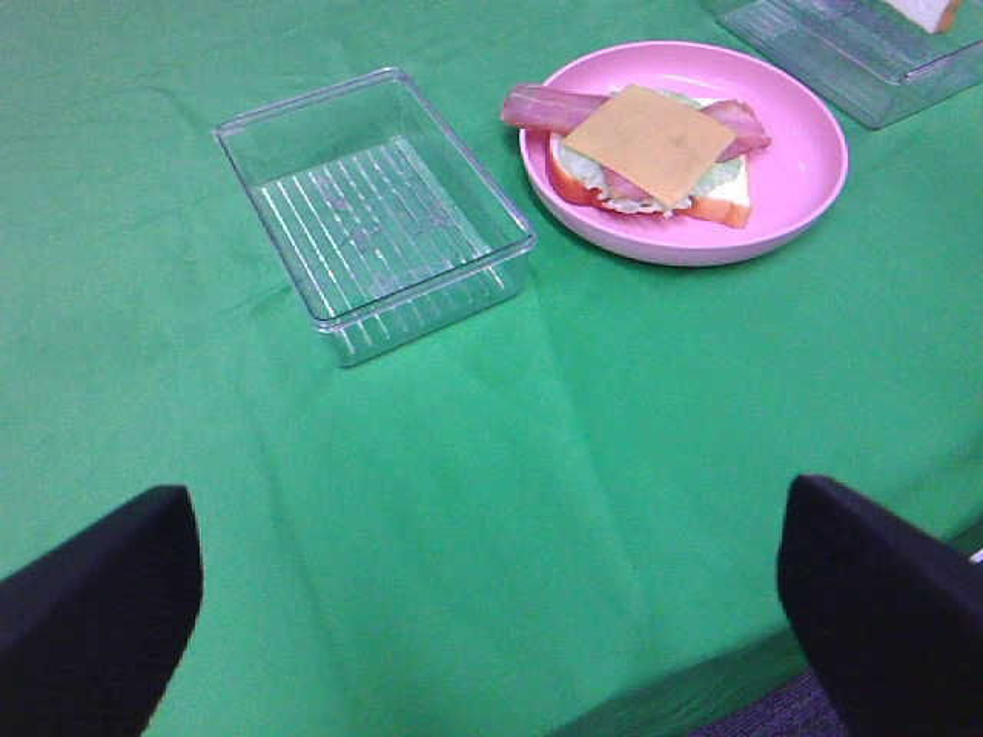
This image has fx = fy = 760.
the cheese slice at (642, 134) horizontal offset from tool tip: 11 cm to the right
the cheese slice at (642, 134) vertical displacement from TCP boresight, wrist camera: 2 cm up
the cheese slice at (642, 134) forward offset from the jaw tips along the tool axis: 40 cm
